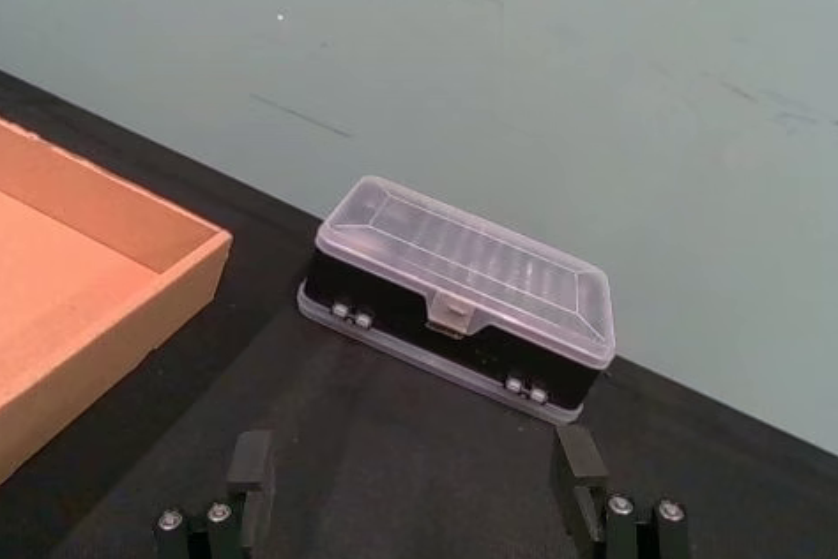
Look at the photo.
| the box near (497,312) end-to-end length | 15 centimeters |
| camera depth of the box near (497,312) | 34 centimeters |
